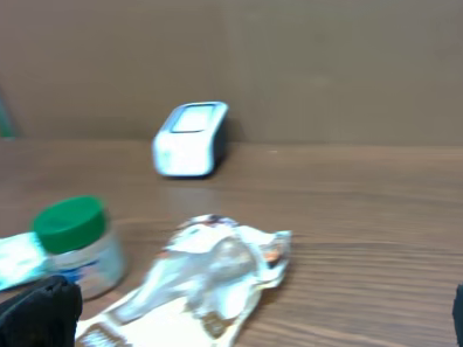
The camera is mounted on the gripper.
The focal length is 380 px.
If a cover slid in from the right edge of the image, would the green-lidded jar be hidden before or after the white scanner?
After

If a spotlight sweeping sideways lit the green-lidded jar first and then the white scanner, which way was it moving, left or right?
Right

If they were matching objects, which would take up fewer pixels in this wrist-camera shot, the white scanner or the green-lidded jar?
The white scanner

